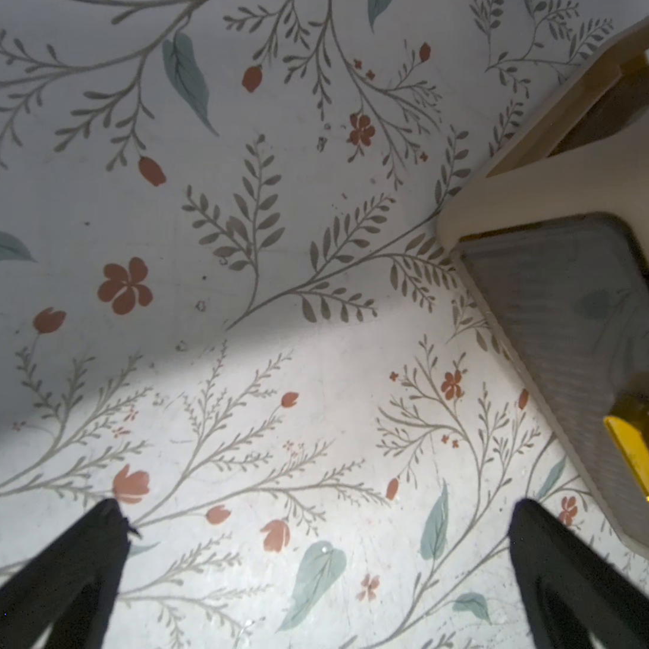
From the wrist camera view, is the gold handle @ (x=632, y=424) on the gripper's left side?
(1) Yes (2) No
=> 2
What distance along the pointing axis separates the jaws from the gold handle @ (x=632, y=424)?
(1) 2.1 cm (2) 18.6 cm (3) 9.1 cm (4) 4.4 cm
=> 4
